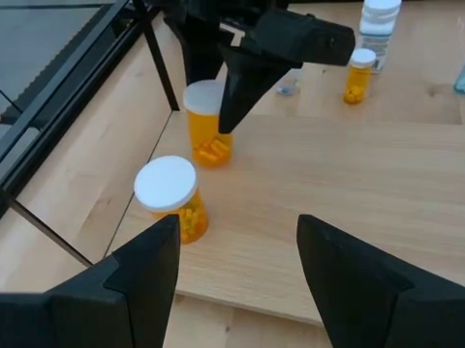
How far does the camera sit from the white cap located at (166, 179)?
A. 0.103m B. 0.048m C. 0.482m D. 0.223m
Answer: D
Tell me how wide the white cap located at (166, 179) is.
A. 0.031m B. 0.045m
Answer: B
